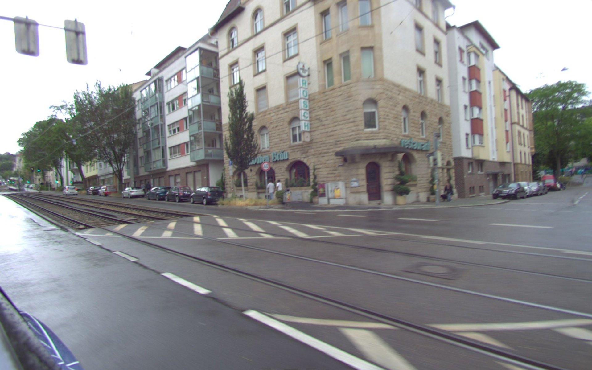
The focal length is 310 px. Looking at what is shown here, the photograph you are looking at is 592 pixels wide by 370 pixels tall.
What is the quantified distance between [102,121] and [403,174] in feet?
125

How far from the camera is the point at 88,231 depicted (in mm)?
12791

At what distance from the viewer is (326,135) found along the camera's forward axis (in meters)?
21.3

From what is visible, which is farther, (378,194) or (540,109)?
(540,109)

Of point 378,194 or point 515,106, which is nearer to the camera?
point 378,194

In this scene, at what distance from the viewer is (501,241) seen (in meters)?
7.28

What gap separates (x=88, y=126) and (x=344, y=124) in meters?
36.7

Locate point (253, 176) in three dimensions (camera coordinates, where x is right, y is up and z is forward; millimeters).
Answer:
(-3306, 648, 27208)

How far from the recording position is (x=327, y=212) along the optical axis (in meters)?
17.1

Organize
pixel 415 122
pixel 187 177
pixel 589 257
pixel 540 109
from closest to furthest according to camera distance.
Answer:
pixel 589 257, pixel 415 122, pixel 187 177, pixel 540 109

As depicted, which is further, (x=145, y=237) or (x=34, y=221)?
(x=34, y=221)

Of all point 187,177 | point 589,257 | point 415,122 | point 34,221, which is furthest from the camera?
point 187,177

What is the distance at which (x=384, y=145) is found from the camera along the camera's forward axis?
18.9m

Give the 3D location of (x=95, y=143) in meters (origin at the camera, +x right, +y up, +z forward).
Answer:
(-25.61, 5.14, 40.17)

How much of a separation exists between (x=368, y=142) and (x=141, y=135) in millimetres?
39234

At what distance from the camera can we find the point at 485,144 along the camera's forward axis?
34.0 meters

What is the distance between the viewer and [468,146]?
31757mm

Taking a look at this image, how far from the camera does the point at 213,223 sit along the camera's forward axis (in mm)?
12976

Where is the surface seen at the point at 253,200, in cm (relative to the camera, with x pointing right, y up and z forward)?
(-277, -119, 2230)

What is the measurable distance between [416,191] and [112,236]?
64.4ft

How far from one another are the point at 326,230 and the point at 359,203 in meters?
9.95

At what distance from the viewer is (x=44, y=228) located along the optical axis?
14.2 metres

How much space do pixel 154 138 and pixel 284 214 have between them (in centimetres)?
3235
